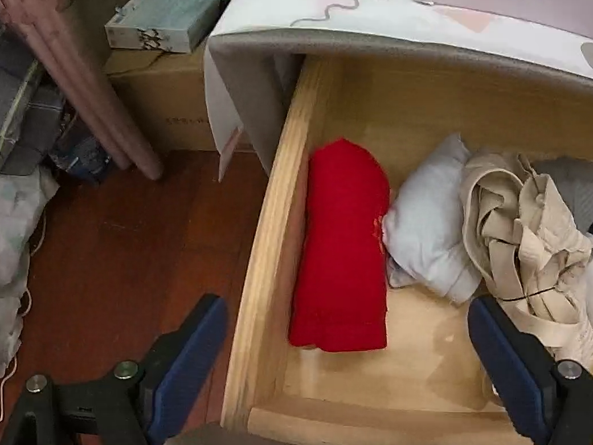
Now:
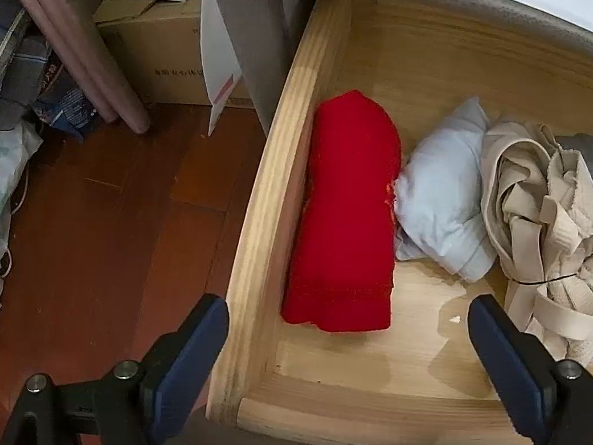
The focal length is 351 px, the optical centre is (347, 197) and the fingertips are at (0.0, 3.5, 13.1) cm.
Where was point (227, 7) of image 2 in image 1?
[225, 71]
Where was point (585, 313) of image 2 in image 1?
[564, 323]
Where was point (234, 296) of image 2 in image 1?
[243, 322]
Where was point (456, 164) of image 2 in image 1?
[438, 197]
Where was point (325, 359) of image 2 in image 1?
[330, 379]
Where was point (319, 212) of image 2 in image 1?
[317, 247]
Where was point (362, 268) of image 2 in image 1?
[357, 294]
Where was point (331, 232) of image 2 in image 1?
[327, 264]
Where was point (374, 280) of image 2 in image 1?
[370, 305]
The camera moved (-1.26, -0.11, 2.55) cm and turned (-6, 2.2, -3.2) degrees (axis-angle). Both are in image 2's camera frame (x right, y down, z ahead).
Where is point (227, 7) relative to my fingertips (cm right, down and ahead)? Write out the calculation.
In image 1: (225, 71)
Lens distortion: too large to triangulate
Estimated depth: about 14.2 cm
Right of the camera: about -5.7 cm
Down from the camera: about -9.0 cm
From the fingertips = (right, down, depth) - fingertips = (-5.7, -9.0, 14.2) - (0.0, 3.5, 13.1) = (-5.7, -12.5, 1.1) cm
Between the fingers? no
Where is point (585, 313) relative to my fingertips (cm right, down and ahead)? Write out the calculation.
In image 1: (564, 323)
Lens distortion: too large to triangulate
Estimated depth: about 14.0 cm
Right of the camera: about 12.0 cm
Down from the camera: about 5.9 cm
From the fingertips = (right, down, depth) - fingertips = (12.0, 5.9, 14.0) - (0.0, 3.5, 13.1) = (12.0, 2.4, 0.9) cm
Between the fingers? no
